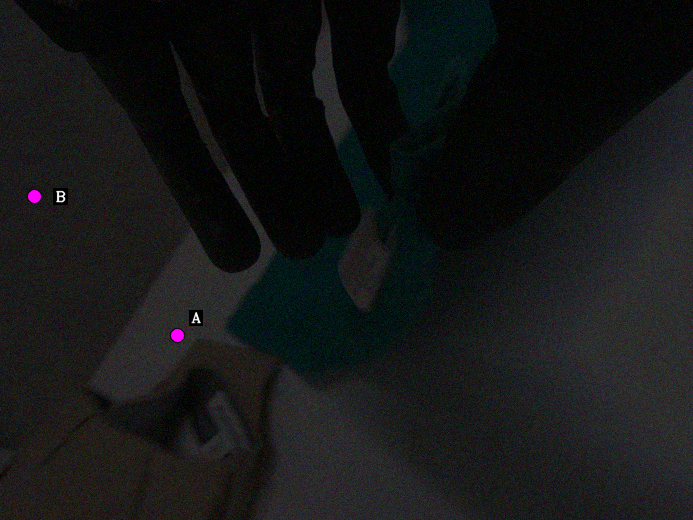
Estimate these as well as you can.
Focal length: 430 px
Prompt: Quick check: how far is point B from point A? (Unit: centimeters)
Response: About 26.6 centimeters apart.

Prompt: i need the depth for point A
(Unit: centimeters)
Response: Estimated at 52.8 centimeters.

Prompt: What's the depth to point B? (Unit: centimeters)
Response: It's about 55.1 centimeters away.

